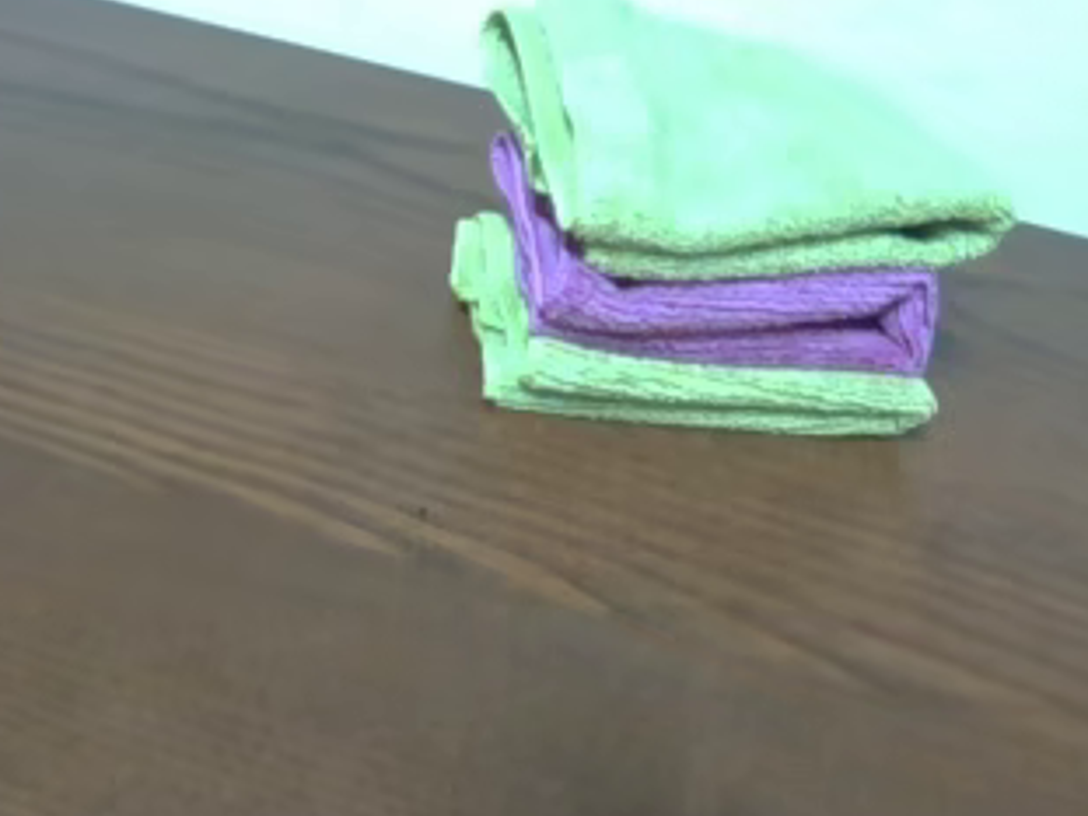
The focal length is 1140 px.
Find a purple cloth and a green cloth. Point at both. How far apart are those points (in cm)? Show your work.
Purple cloth: pixel (848, 320), depth ≈ 37.7 cm
Green cloth: pixel (729, 166), depth ≈ 35.2 cm
Difference across the image ≈ 6.0 cm
Depth difference = 37.7 - 35.2 = 2.5 cm
Total distance = √(difference across the image² + depth difference²) = √(6.0² + 2.5²) = 6.5 cm
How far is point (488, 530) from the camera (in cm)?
34.3
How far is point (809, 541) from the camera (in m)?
0.361
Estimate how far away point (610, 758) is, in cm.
28.8
